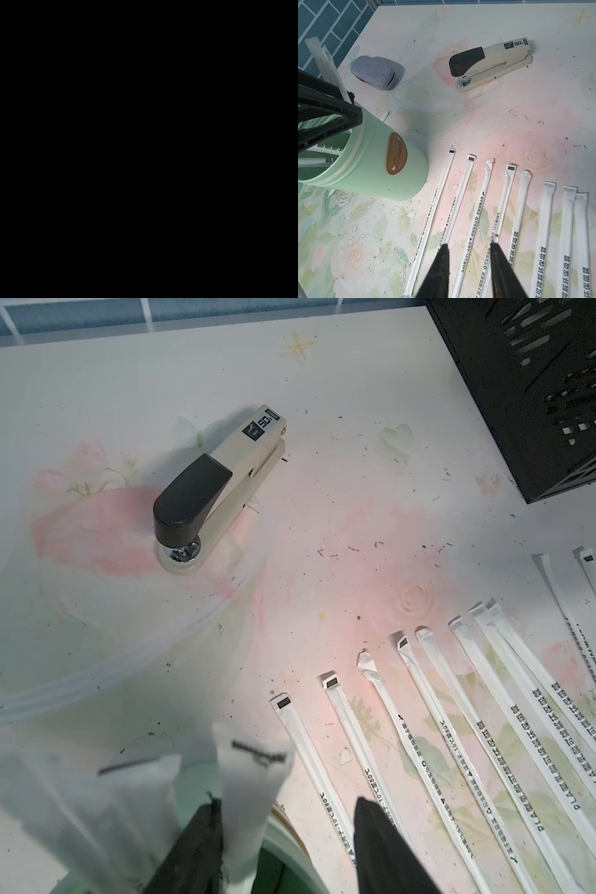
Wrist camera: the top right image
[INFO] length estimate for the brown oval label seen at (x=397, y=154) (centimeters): 5.4
